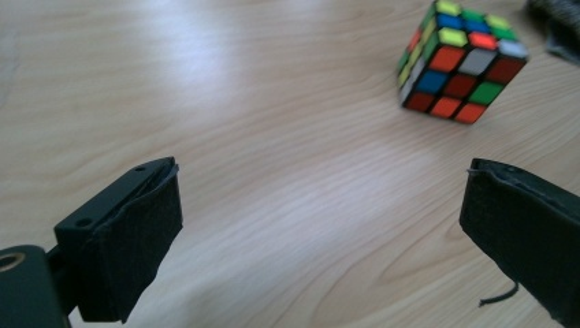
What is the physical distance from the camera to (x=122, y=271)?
0.06 meters

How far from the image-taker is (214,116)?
19.1 centimetres

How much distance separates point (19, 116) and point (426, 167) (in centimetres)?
24.5

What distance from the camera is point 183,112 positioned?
0.19 meters

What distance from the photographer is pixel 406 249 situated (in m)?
0.15

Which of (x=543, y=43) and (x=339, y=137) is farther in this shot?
(x=543, y=43)

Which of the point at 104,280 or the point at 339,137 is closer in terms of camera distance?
the point at 104,280

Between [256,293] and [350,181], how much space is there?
0.271 ft

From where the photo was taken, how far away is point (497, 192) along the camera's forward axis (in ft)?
0.25

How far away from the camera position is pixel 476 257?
0.16m

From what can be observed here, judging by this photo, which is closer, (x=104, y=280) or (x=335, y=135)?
(x=104, y=280)

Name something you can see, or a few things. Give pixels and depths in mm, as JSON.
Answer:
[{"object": "scrambled colour cube", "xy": [461, 64], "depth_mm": 187}]

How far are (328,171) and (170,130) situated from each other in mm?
99

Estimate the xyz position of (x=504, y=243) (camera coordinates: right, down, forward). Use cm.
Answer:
(5.4, 2.0, 7.4)

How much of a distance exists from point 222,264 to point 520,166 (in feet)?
0.69

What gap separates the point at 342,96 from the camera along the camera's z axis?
8.76 inches

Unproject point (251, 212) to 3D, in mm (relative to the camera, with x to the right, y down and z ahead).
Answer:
(-20, 25, 154)

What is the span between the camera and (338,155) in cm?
18.7
